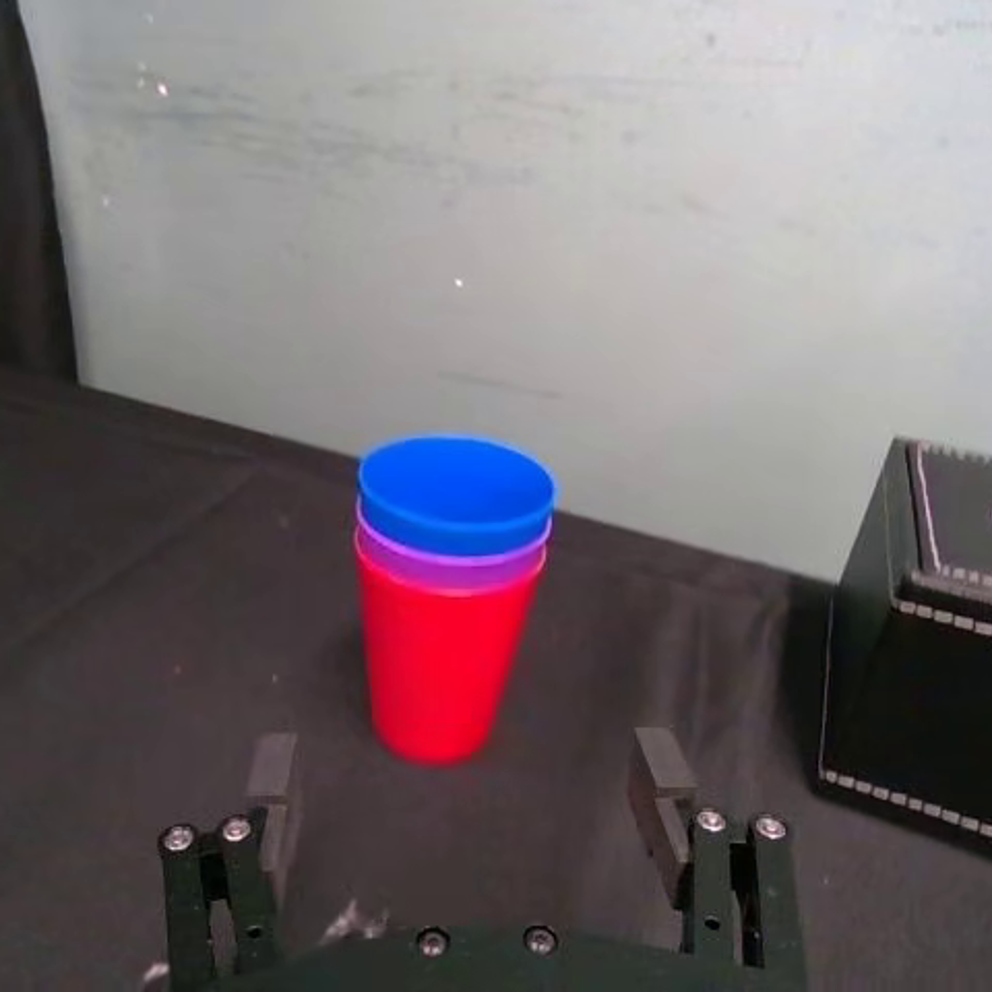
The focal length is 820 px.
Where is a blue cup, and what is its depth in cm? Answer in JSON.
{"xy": [461, 497], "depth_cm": 29.5}
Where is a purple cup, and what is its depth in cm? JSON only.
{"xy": [430, 569], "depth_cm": 24.3}
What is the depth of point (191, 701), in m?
0.312
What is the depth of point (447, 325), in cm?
75.8
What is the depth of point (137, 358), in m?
0.927
